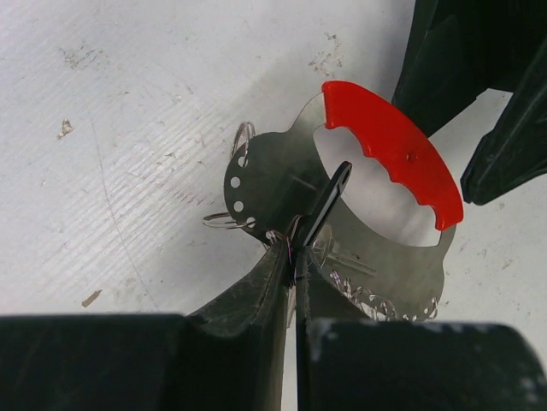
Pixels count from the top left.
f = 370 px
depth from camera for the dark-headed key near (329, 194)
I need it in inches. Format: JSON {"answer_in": 5.9}
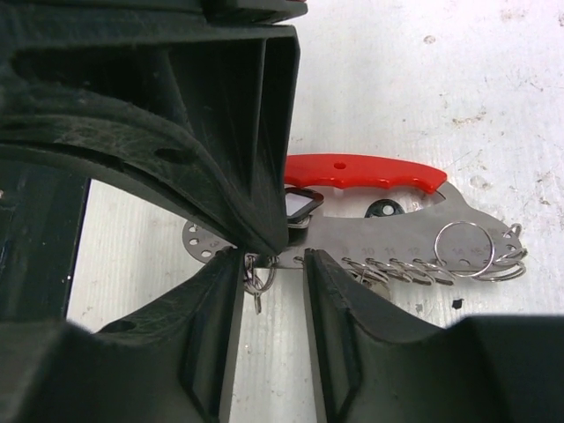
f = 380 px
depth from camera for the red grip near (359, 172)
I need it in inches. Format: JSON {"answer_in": 8.1}
